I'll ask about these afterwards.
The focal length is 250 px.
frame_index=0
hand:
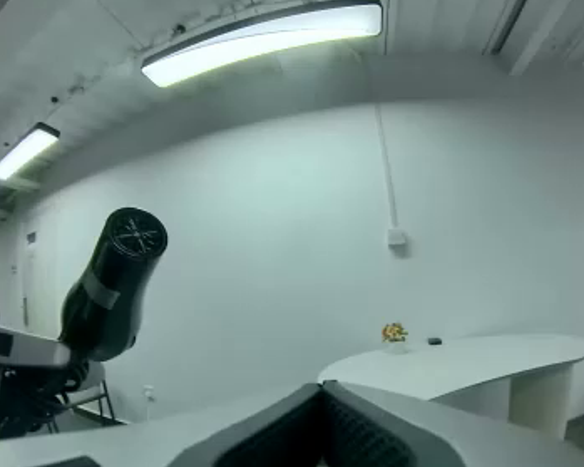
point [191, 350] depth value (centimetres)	144
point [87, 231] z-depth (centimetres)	184
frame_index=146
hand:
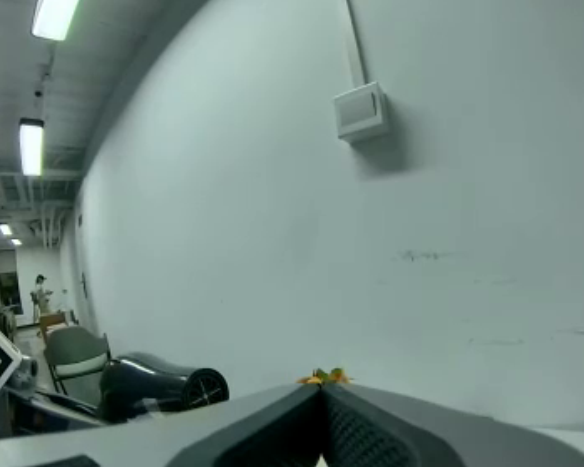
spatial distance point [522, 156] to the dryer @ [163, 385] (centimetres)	53
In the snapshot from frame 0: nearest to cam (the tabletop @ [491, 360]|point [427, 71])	tabletop @ [491, 360]
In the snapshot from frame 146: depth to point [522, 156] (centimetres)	29
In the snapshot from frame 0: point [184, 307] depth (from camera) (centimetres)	149
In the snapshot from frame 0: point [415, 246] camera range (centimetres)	122
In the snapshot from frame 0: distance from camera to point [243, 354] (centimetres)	135
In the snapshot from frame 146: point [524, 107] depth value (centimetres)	28
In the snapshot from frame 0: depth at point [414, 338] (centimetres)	114
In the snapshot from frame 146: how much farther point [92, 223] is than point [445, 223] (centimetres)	167
